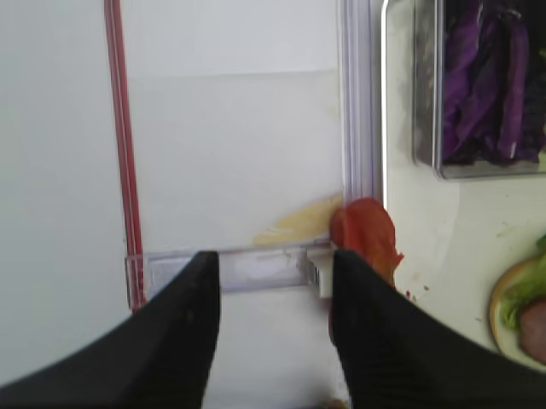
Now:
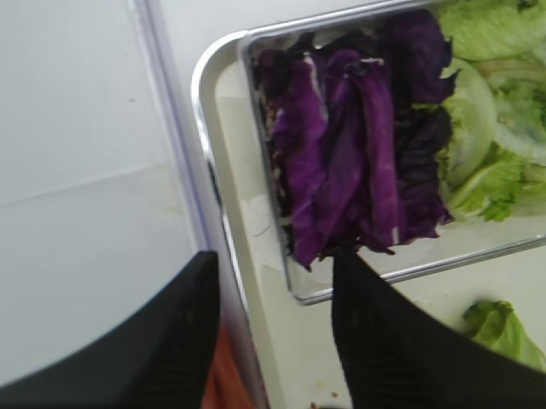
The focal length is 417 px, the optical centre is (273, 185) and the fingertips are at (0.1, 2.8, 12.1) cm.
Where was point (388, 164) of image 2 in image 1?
[520, 90]
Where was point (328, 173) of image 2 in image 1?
[471, 90]
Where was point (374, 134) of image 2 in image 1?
[515, 64]
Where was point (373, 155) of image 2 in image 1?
[511, 80]
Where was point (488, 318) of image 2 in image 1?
out of view
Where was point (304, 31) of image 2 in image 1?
out of view
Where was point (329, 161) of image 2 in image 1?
[474, 81]
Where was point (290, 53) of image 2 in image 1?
out of view
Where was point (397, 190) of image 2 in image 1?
[522, 112]
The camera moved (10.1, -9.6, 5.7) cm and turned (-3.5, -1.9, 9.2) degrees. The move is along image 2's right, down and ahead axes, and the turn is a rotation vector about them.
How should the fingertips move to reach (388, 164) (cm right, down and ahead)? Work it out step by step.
Match in image 1: (520, 90)
Lens distortion: small
Without the rotation = (520, 90) rotated by (3.5, 1.9, -9.2) degrees = (523, 19)
Parallax in y = 19 - 164 = -145 px
Pixels from centre = 19 - 185 = -166 px
Depth = (focal length * move down - pixels from centre * move ahead) / parallax = (417 * (-9.6) - (-166) * 5.7) / (-145) = (-4003.2 - (-946.2)) / (-145) = -3057 / (-145) = 21.1 cm
Right of the camera = (x - centre x) * depth / focal length = (388 - 273) * 21.1 / 417 = 5.8 cm
Down from the camera = (y - centre y) * depth / focal length = (164 - 185) * 21.1 / 417 = -1.1 cm
From the fingertips = (right, down, depth) - fingertips = (5.8, -1.1, 21.1) - (0.1, 2.8, 12.1) = (5.7, -3.9, 9.0) cm
Is that point where the fingertips would close? no
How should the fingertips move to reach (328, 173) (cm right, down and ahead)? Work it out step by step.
Match in image 1: (471, 90)
Lens distortion: small
Without the rotation = (471, 90) rotated by (3.5, 1.9, -9.2) degrees = (471, 28)
Parallax in y = 28 - 173 = -145 px
Pixels from centre = 28 - 185 = -157 px
Depth = (focal length * move down - pixels from centre * move ahead) / parallax = (417 * (-9.6) - (-157) * 5.7) / (-145) = (-4003.2 - (-894.9)) / (-145) = -3108.3 / (-145) = 21.4 cm
Right of the camera = (x - centre x) * depth / focal length = (328 - 273) * 21.4 / 417 = 2.8 cm
Down from the camera = (y - centre y) * depth / focal length = (173 - 185) * 21.4 / 417 = -0.6 cm
From the fingertips = (right, down, depth) - fingertips = (2.8, -0.6, 21.4) - (0.1, 2.8, 12.1) = (2.7, -3.4, 9.3) cm
Is that point where the fingertips would close? no
